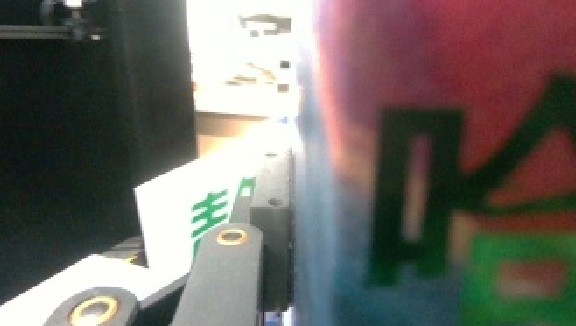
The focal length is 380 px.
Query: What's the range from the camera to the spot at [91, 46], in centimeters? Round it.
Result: 140 cm.
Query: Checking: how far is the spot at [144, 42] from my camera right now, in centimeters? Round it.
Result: Estimated at 142 cm.
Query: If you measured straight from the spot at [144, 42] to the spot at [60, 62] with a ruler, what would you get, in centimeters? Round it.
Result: My estimate is 29 cm.
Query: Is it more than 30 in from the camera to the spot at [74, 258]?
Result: yes
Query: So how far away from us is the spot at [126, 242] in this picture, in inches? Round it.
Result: Approximately 65 in.
